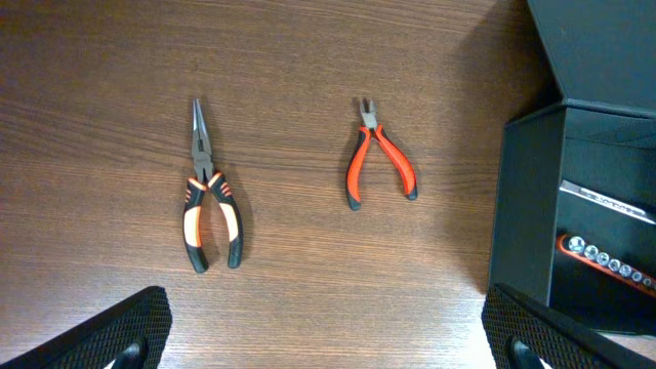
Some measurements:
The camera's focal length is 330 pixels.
> In order to align with the long-nose pliers located at [210, 177], should the arm translate left or right?
Left.
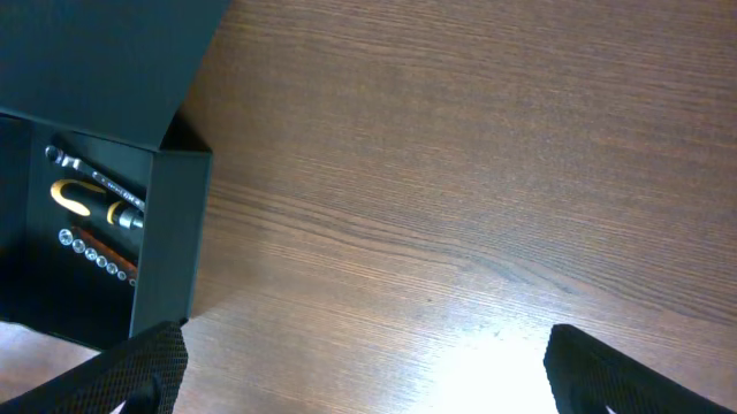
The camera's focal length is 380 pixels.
> In order to align with the screwdriver located at [77, 196], should the arm translate left or right?
Left.
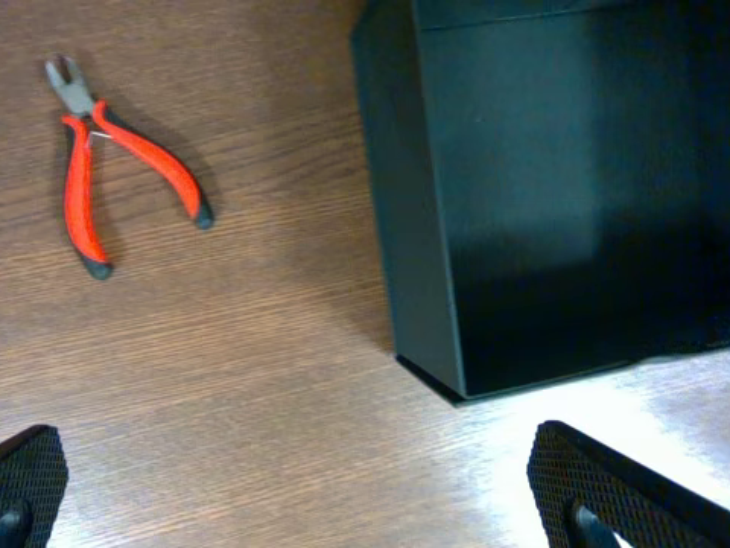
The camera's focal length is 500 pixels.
> In order to align with the long-nose pliers located at [88, 108], should the arm translate left or right?
Left.
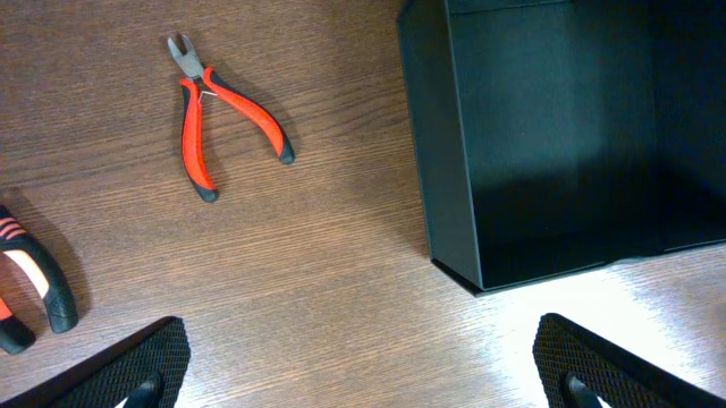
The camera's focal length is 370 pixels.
> In order to align with the long-nose pliers located at [197, 73], should the arm translate left or right?
Left.
